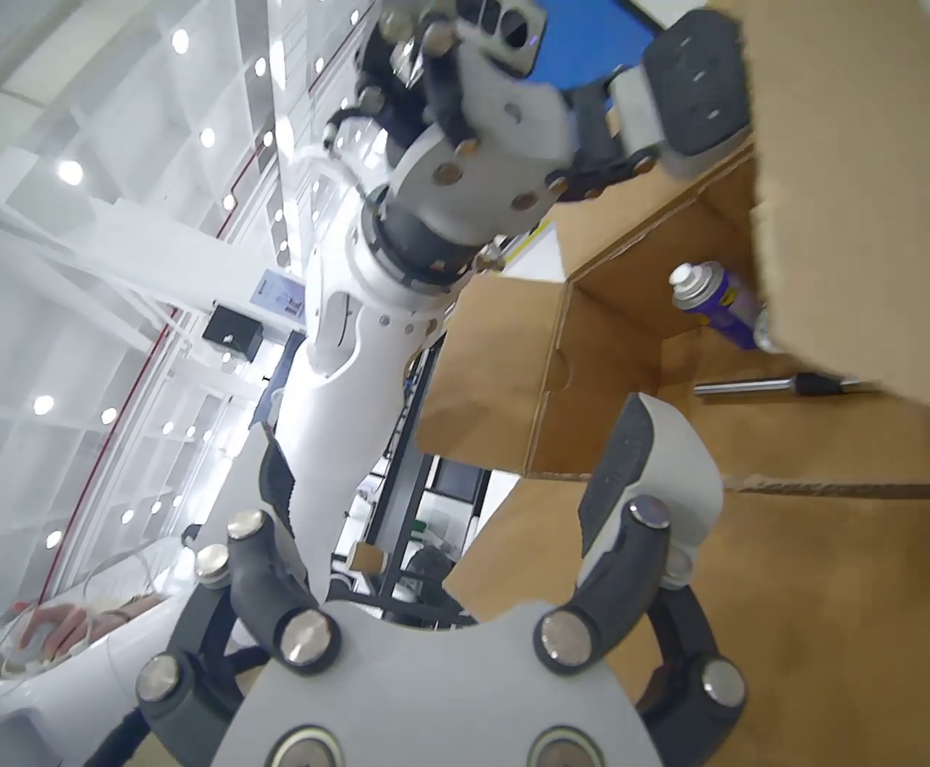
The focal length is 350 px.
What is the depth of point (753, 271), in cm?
30.2
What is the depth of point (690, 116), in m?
0.116
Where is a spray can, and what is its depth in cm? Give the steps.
Position in the image: (705, 291)
Opposite edges: (705, 323), (735, 277)
Apparent span = √((735 − 705)² + (323 − 277)²) = 55 px
Real span ≈ 4.4 cm
Distance = focal length × real span ÷ apparent span = 350 × 4.4 ÷ 55 = 28.0 cm
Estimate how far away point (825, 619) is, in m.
0.110
